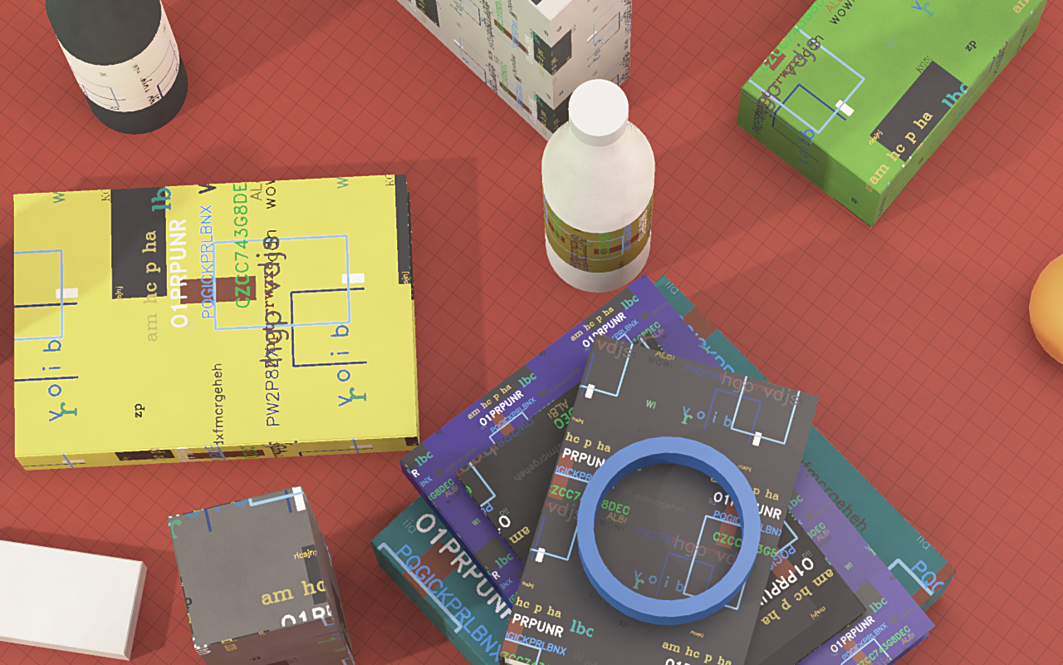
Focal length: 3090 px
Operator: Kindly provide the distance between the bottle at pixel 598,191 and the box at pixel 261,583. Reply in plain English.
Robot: 0.27 m
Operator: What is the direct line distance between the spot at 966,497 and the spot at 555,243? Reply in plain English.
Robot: I get 0.27 m.
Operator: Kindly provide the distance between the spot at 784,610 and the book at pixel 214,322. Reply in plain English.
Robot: Just about 0.36 m.
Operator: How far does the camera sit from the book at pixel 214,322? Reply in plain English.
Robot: Somewhere near 1.73 m.
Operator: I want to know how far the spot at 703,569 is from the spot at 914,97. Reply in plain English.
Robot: About 0.32 m apart.
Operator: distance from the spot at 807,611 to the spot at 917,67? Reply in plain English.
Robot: roughly 0.33 m
